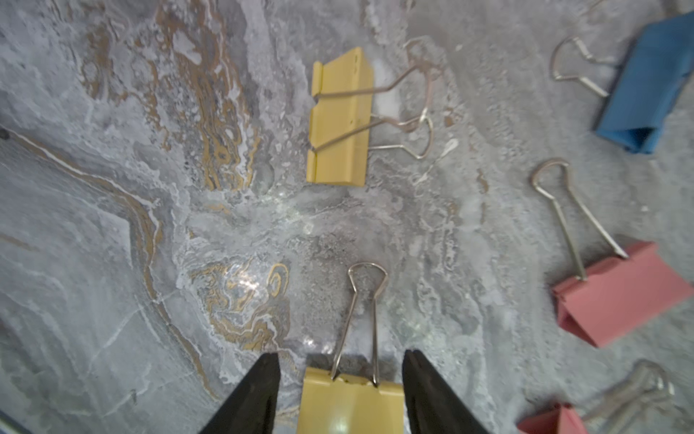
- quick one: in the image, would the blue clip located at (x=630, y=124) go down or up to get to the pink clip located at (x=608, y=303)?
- Down
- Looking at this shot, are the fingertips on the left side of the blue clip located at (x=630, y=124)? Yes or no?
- Yes
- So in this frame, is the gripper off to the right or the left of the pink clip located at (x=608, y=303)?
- Left
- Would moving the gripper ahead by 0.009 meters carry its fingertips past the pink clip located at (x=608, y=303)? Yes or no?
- No
